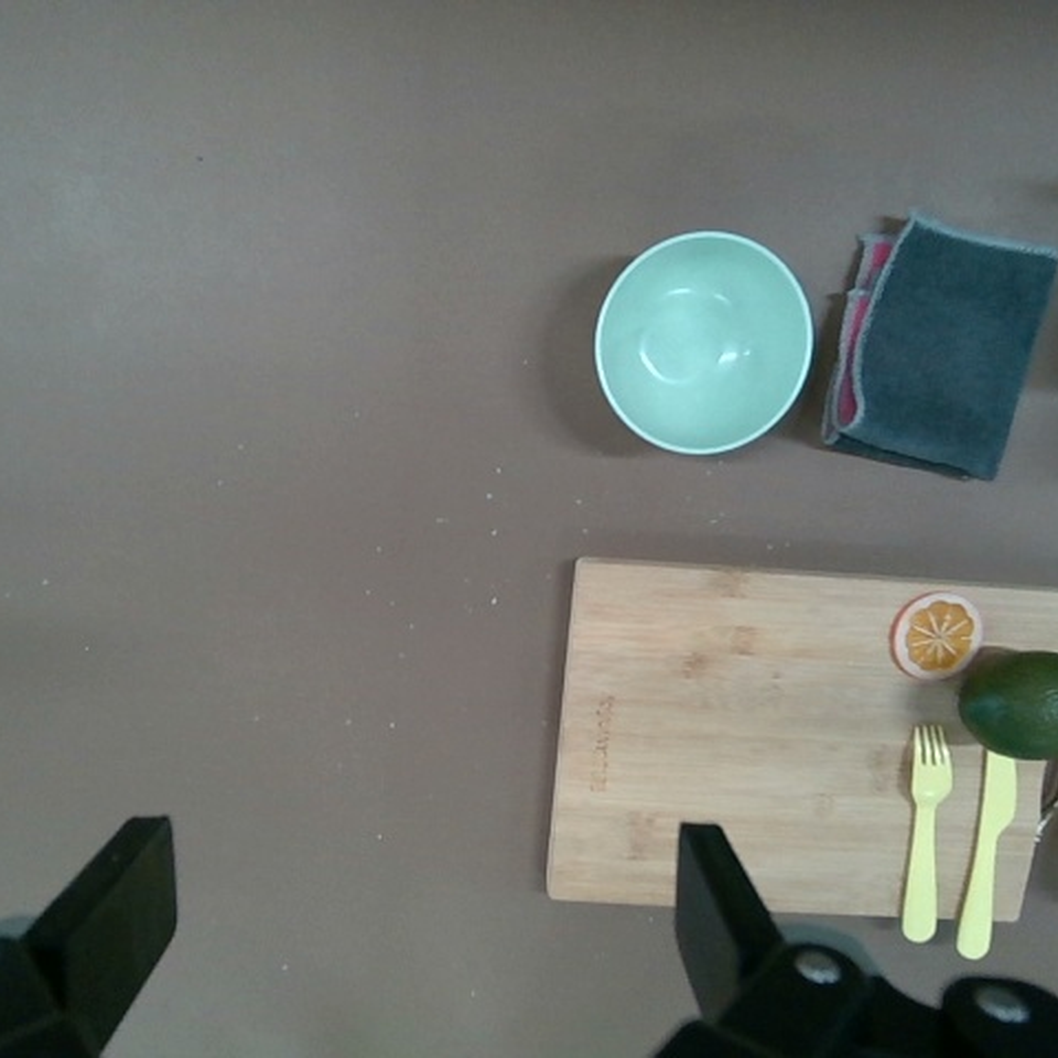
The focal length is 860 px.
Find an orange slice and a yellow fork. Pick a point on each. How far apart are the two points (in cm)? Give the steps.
Orange slice: pixel (937, 633), depth ≈ 53.6 cm
Yellow fork: pixel (929, 743), depth ≈ 54.9 cm
Gap in the image plane ≈ 7.3 cm
Depth gap = 54.9 - 53.6 = 1.3 cm
Straight-line distance = sqrt(gap in the image plane^2 + depth gap^2) = sqrt(7.3^2 + 1.3^2) = 7.4 cm
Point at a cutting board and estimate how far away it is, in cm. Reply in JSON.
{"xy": [741, 699], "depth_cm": 54.9}
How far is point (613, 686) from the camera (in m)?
0.55
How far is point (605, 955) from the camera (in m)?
0.60
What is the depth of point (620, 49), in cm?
48.7
